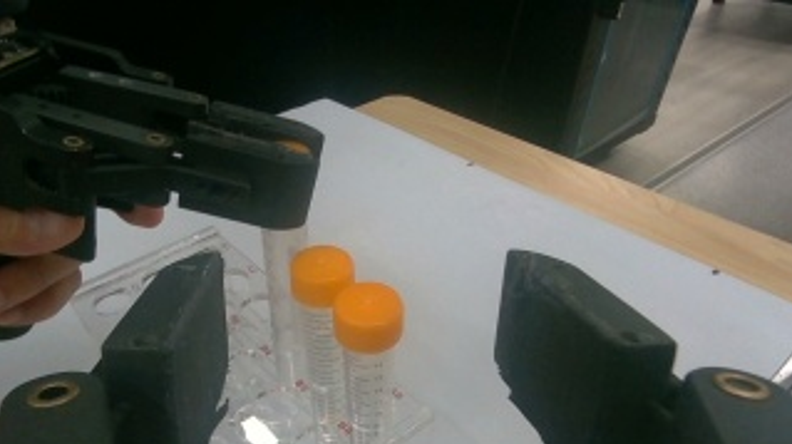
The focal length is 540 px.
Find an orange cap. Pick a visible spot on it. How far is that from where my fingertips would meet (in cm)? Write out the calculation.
Where the fingertips would meet: pixel (367, 329), depth ≈ 11.2 cm
Orange cap: pixel (366, 306), depth ≈ 15.8 cm
Ahead = object depth − fingertip depth = 15.8 − 11.2 = 4.6 cm
Right of the fingertips ≈ 0.3 cm
Down from the fingertips ≈ -0.4 cm
Distance = √(ahead² + right² + down²) = √(4.6² + 0.3² + (-0.4)²) = 4.6 cm
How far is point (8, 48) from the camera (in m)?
0.17
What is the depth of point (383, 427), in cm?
18.6
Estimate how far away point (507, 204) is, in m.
0.41
